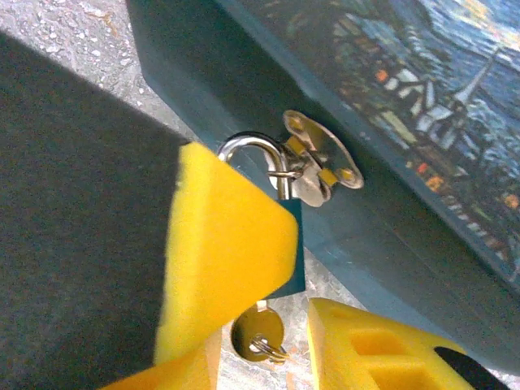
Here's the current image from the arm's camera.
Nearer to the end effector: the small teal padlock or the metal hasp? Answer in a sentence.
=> Closest is the small teal padlock.
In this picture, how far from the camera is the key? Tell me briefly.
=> Roughly 7.9 cm.
